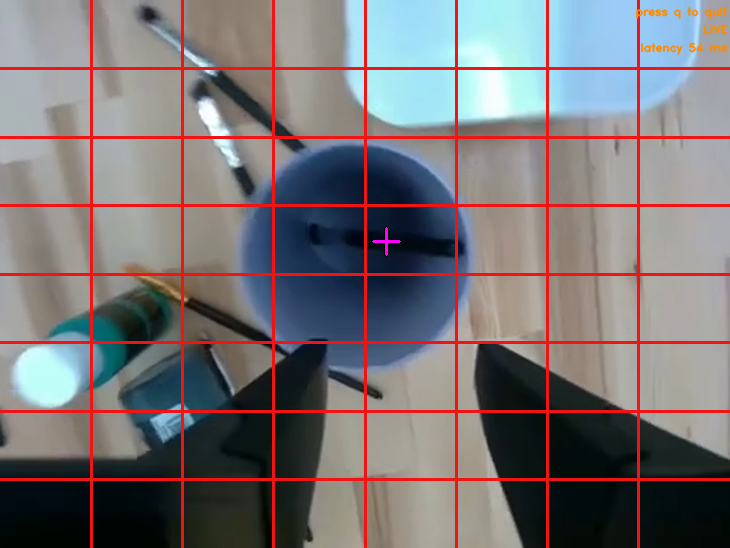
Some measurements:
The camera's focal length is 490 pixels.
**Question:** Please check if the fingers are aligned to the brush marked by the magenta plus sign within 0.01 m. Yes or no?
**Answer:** No

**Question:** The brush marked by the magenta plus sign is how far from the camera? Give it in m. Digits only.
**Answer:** 0.263

